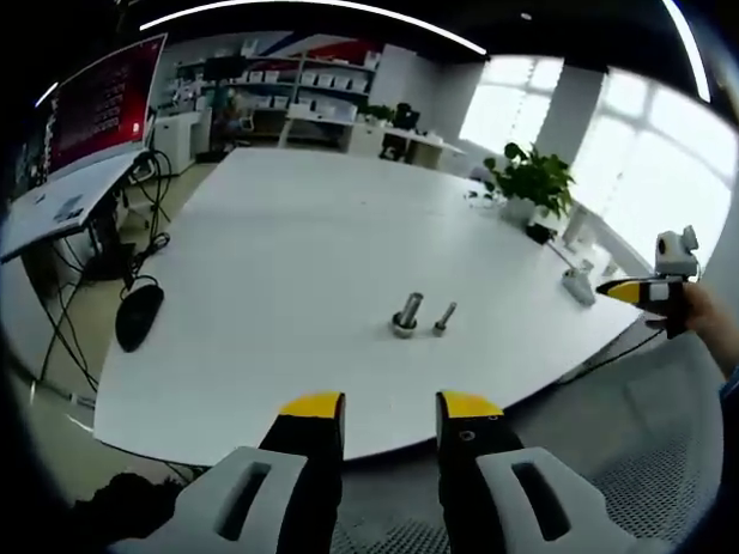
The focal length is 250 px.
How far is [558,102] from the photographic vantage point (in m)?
1.946

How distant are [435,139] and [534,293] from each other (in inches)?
125.31

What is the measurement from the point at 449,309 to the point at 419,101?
5.725 m

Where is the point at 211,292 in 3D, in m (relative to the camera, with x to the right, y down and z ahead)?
(-0.241, 0.022, 0.331)

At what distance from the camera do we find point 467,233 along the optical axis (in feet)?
2.284

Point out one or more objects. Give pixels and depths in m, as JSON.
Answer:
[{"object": "threaded stud", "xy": [410, 314], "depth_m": 0.333}, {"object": "smaller bolt", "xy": [444, 317], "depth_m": 0.365}]

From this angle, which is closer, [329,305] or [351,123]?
[329,305]

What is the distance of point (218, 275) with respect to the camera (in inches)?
14.16

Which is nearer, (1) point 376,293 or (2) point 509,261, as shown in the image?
(1) point 376,293

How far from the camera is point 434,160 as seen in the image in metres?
3.014

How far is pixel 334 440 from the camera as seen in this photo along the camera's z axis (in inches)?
2.96

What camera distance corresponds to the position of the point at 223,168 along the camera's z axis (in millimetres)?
736

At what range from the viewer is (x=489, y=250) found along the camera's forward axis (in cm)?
64.5

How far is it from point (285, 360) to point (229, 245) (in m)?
0.265

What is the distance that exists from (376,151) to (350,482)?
123.93 inches

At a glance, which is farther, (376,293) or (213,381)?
(376,293)

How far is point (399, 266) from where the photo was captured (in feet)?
1.595

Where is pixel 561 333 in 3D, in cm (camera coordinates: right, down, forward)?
(42.1, 12.4, 43.3)
